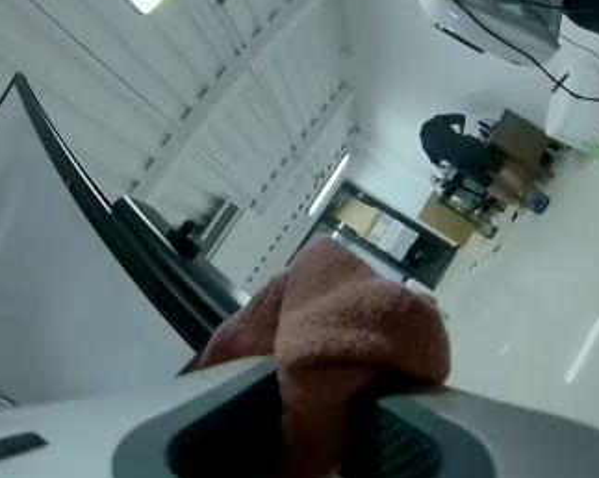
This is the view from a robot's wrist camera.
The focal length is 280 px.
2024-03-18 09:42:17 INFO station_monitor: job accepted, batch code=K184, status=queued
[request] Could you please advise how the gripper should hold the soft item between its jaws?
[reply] Keep a gentle but firm grip on the folded fabric so that it doesn't slip out or snag.
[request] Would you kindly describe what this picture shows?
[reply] A tilted wrist-camera view shows a gripper holding a reddish-brown cloth near a large white panel with a dark edge, with a person in dark clothing bending over near some boxes in the background.
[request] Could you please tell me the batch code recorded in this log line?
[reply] The batch code recorded is K184.
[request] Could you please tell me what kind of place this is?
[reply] A large indoor workshop or garage-like space
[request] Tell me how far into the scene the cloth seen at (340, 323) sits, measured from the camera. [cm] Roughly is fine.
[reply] I'd estimate 9 centimetres.
